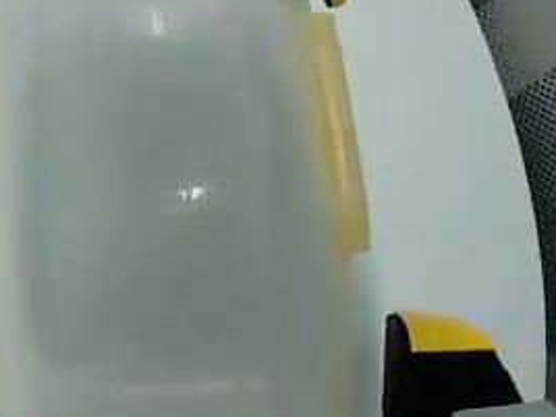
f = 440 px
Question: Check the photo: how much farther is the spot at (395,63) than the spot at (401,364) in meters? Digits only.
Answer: 0.097

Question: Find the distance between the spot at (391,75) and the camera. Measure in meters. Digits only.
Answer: 0.193

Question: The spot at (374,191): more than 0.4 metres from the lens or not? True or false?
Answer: false

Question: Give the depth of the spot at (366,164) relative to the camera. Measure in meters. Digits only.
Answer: 0.188

